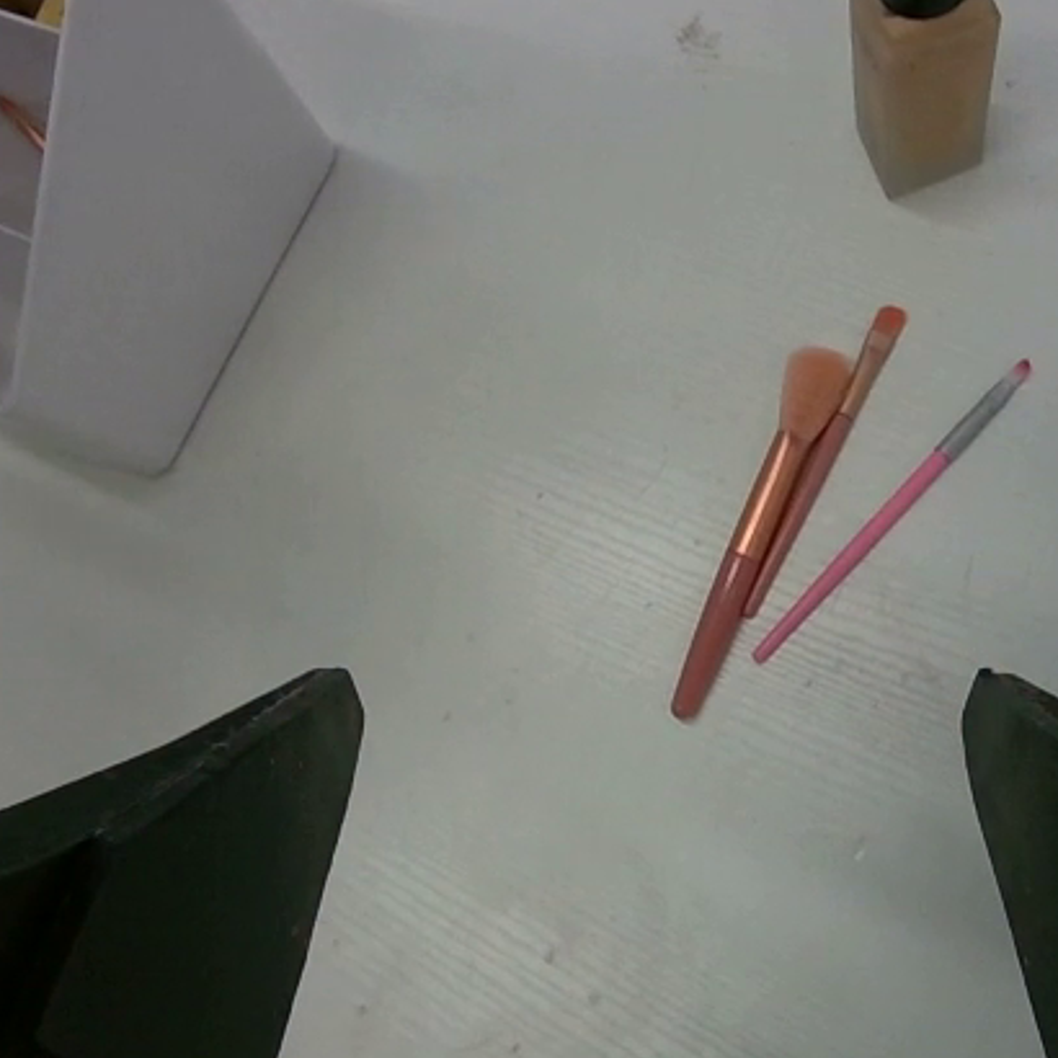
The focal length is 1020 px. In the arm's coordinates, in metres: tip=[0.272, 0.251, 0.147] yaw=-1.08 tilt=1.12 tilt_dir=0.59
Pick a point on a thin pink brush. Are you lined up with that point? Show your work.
Thin pink brush: at (981, 414)
Spot straight below the gripper: (771, 752)
Error right in the picture ≈ 0.065 m
Error up in the picture ≈ 0.096 m
Picture right, in the arm's axes = (cos(yaw), sin(yaw)) = (cos(-1.08), sin(-1.08)) = (0.471, -0.882)
Picture up, in the arm's axes = (-sin(yaw), cos(yaw)) = (0.882, 0.471)
Move = error right * picture right + error up * picture up = 0.065 * (0.471, -0.882) + 0.096 * (0.882, 0.471) = (0.115, -0.012) m
Goal = tip + move = (0.272, 0.251) + (0.115, -0.012) = (0.387, 0.239) m
Length of the move = sqrt(0.115^2 + (-0.012)^2) = 0.116 m
Lined up (within 0.02 m)? 0.116 >= 0.02, so no
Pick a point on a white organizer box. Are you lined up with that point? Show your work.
White organizer box: at (76, 285)
Spot straight below the gripper: (771, 752)
Error right in the picture ≈ -0.186 m
Error up in the picture ≈ 0.131 m
Picture right, in the arm's axes = (cos(yaw), sin(yaw)) = (cos(-1.08), sin(-1.08)) = (0.471, -0.882)
Picture up, in the arm's axes = (-sin(yaw), cos(yaw)) = (0.882, 0.471)
Move = error right * picture right + error up * picture up = -0.186 * (0.471, -0.882) + 0.131 * (0.882, 0.471) = (0.028, 0.226) m
Goal = tip + move = (0.272, 0.251) + (0.028, 0.226) = (0.300, 0.477) m
Length of the move = sqrt(0.028^2 + 0.226^2) = 0.228 m
Lined up (within 0.02 m)? 0.228 >= 0.02, so no
